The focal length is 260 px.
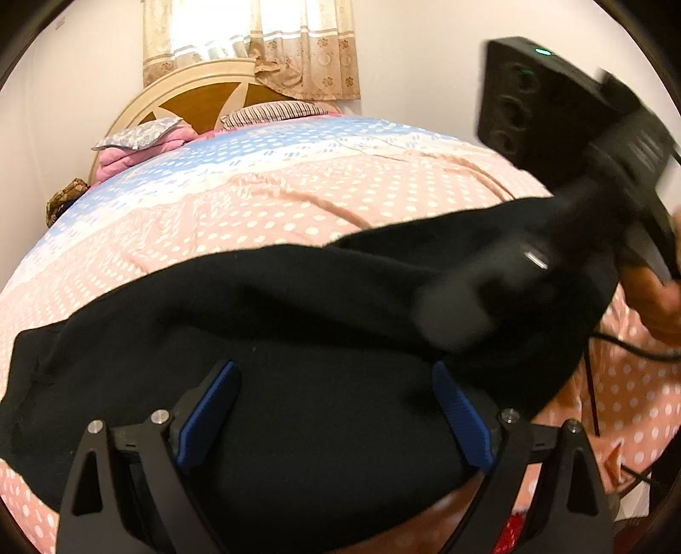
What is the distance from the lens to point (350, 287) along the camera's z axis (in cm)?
11.7

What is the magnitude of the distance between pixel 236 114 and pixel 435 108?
1.349m

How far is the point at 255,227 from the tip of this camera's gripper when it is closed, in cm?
13.1

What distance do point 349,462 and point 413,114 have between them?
222.5cm

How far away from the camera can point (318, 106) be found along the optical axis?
1.486 metres

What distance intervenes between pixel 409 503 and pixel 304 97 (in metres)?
1.943

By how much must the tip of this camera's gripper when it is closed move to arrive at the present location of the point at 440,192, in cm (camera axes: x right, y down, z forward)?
(10.7, -13.4, 10.0)

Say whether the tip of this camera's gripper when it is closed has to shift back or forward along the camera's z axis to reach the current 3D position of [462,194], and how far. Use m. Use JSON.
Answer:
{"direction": "forward", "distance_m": 0.096}

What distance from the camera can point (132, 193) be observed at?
421 millimetres

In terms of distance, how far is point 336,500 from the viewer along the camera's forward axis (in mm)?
76

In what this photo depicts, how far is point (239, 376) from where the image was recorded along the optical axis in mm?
113

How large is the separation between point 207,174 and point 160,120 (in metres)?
1.070

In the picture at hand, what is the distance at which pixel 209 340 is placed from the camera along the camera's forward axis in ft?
0.392

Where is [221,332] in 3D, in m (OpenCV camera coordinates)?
(-0.054, 0.019, 0.119)

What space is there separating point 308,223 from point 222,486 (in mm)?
176

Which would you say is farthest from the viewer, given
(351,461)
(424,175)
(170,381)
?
(424,175)

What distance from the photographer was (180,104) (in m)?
1.120

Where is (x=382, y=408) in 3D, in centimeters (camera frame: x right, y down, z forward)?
(2.2, 5.0, 10.4)

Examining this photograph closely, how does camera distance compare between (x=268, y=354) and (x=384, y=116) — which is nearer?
(x=268, y=354)

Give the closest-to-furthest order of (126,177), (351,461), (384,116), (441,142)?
(351,461) → (441,142) → (126,177) → (384,116)

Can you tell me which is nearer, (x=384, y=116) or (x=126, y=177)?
(x=126, y=177)

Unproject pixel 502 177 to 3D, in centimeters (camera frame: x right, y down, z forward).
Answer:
(25.0, -17.1, 29.9)

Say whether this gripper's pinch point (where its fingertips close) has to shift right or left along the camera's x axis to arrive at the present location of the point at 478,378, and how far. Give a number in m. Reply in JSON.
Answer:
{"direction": "right", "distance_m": 0.064}

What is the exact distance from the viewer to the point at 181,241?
8.88 inches

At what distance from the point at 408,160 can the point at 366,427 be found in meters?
0.389

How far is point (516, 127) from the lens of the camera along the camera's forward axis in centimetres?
8.8
